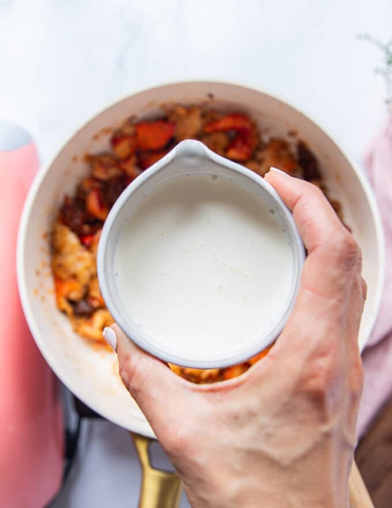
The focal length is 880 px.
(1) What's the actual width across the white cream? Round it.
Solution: 0.08 m
